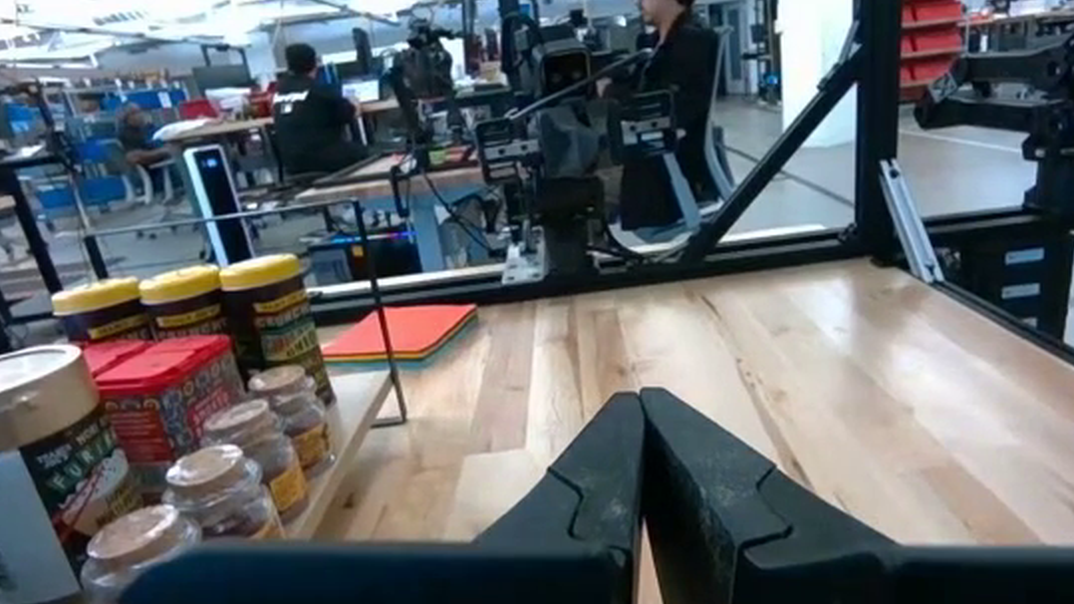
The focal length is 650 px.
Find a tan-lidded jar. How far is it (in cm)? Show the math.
Pixel: (244, 427)
Endpoints: (225, 410), (305, 491)
Apparent span = √((305 − 225)² + (491 − 410)²) = 114 px
Physical span ≈ 5.9 cm
Distance = focal length × physical span ÷ apparent span = 650 × 5.9 ÷ 114 = 33.6 cm
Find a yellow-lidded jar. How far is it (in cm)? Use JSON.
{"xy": [102, 315], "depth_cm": 40.2}
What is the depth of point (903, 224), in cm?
68.8
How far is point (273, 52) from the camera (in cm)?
406.0
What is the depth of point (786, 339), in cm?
56.9
